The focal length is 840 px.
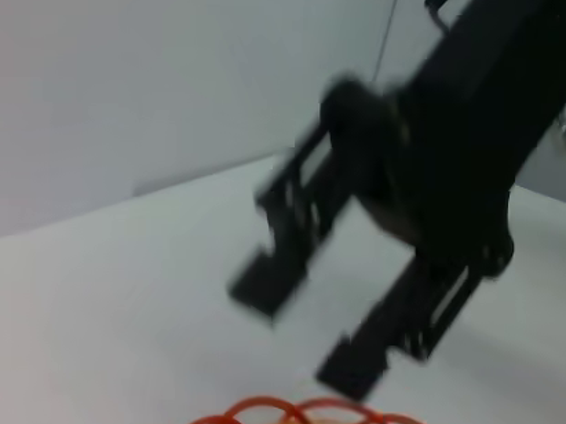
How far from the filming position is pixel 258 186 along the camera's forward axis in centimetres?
70.0

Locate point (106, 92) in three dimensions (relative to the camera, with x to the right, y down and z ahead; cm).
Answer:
(-11.7, -7.9, 55.5)

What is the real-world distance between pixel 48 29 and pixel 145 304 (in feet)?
0.565

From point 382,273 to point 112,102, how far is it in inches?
8.67

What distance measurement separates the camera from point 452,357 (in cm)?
50.4

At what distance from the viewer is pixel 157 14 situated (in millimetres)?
568

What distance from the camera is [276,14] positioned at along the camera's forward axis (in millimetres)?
691

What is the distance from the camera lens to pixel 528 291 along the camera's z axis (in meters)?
0.611

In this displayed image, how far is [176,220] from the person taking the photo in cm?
60.5

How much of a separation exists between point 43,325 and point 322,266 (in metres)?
0.205

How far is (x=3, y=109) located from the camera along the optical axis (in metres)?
0.489

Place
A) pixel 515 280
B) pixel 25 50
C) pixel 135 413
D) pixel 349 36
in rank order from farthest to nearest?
pixel 349 36 → pixel 515 280 → pixel 25 50 → pixel 135 413

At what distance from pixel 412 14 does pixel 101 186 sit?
1.439 ft

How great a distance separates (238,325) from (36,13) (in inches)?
8.47

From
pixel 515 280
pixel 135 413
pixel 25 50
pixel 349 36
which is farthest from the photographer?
pixel 349 36

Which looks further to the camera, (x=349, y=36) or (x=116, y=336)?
(x=349, y=36)

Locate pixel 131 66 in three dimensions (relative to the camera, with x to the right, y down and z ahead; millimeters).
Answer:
(-103, -99, 566)

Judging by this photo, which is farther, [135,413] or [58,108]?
[58,108]

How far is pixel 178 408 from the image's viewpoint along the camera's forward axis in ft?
1.340

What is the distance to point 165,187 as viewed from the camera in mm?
656

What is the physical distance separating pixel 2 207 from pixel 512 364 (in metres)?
0.324

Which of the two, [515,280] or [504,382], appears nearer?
[504,382]

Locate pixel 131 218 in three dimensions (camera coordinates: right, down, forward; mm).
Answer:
(-107, 4, 595)
